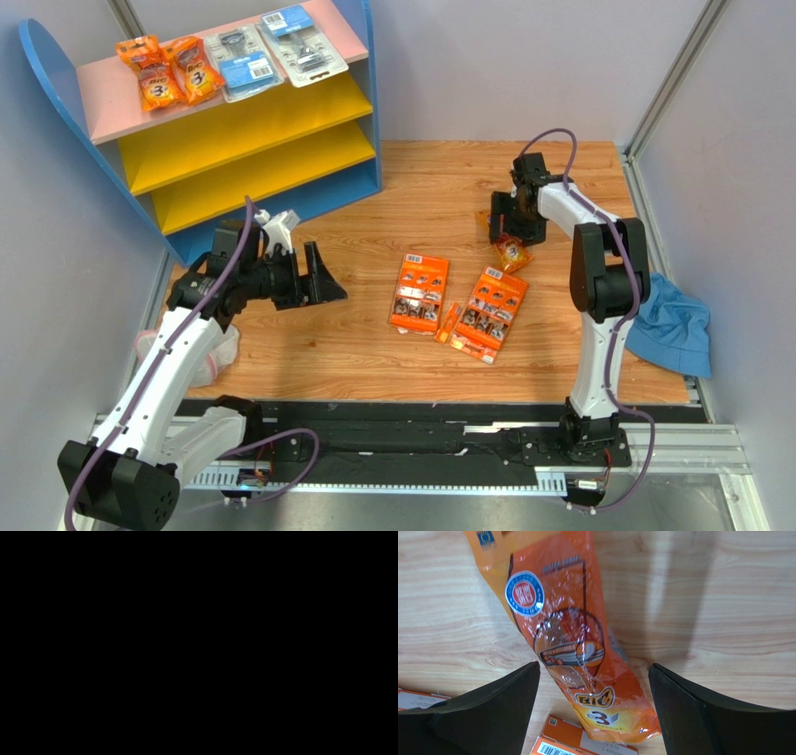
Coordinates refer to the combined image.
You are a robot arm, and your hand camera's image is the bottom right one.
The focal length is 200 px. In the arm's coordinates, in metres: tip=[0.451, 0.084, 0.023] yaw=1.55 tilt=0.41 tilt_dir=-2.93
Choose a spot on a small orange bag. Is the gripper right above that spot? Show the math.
Small orange bag: pixel (571, 639)
Spot straight below the gripper: (593, 665)
Offset right in the image: about -0.009 m
Offset up in the image: about 0.034 m
Image right, in the arm's axes = (cos(yaw), sin(yaw)) = (cos(1.55), sin(1.55)) = (0.021, 1.000)
Image up, in the arm's axes = (-sin(yaw), cos(yaw)) = (-1.000, 0.021)
Move = offset right * image right + offset up * image up = -0.009 * (0.021, 1.000) + 0.034 * (-1.000, 0.021) = (-0.034, -0.008) m
New position = tip + move = (0.451, 0.084) + (-0.034, -0.008) = (0.417, 0.076) m
Length of the move = sqrt((-0.034)^2 + (-0.008)^2) = 0.035 m
Lined up (within 0.02 m)? 0.035 >= 0.02, so no
